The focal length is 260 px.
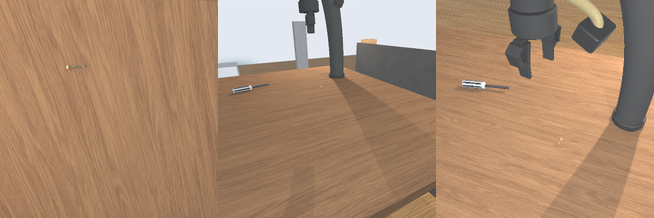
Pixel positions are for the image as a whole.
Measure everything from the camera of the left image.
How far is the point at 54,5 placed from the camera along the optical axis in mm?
305

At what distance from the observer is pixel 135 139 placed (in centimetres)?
36.4

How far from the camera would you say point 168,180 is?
390 mm

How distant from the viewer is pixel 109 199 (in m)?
0.40

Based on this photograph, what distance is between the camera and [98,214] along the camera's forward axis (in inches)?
16.05

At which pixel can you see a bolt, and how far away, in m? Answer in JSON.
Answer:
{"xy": [74, 66], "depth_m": 0.324}

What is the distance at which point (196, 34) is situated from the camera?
321 millimetres

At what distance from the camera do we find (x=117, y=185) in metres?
0.39
